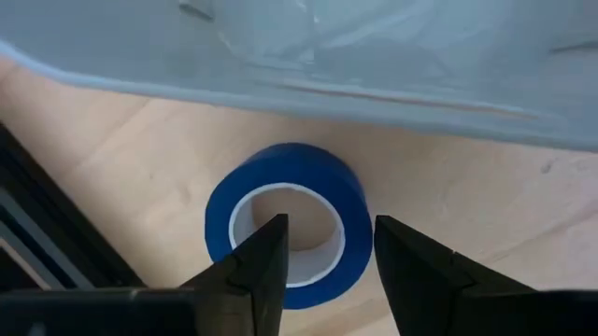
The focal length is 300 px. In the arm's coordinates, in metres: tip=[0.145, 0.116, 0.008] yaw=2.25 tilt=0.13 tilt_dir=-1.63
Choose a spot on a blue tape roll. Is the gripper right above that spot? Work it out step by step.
Blue tape roll: at (281, 200)
Going straight down, the gripper lands at: (329, 224)
Offset right in the image ~ -0.020 m
Offset up in the image ~ 0.003 m
Image right, in the arm's axes = (cos(yaw), sin(yaw)) = (cos(2.25), sin(2.25)) = (-0.628, 0.778)
Image up, in the arm's axes = (-sin(yaw), cos(yaw)) = (-0.778, -0.628)
Move = offset right * image right + offset up * image up = -0.020 * (-0.628, 0.778) + 0.003 * (-0.778, -0.628) = (0.010, -0.017) m
Goal = tip + move = (0.145, 0.116) + (0.010, -0.017) = (0.155, 0.099) m
Length of the move = sqrt(0.010**2 + (-0.017)**2) = 0.01972 m
Lined up (within 0.02 m)? 0.01972 < 0.02, so yes
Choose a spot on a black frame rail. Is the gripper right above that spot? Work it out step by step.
Black frame rail: at (37, 234)
Going straight down, the gripper lands at: (329, 224)
Offset right in the image ~ -0.119 m
Offset up in the image ~ -0.011 m
Image right, in the arm's axes = (cos(yaw), sin(yaw)) = (cos(2.25), sin(2.25)) = (-0.628, 0.778)
Image up, in the arm's axes = (-sin(yaw), cos(yaw)) = (-0.778, -0.628)
Move = offset right * image right + offset up * image up = -0.119 * (-0.628, 0.778) + (-0.011) * (-0.778, -0.628) = (0.083, -0.086) m
Goal = tip + move = (0.145, 0.116) + (0.083, -0.086) = (0.228, 0.030) m
Length of the move = sqrt(0.083**2 + (-0.086)**2) = 0.120 m
Lined up (within 0.02 m)? 0.120 >= 0.02, so no
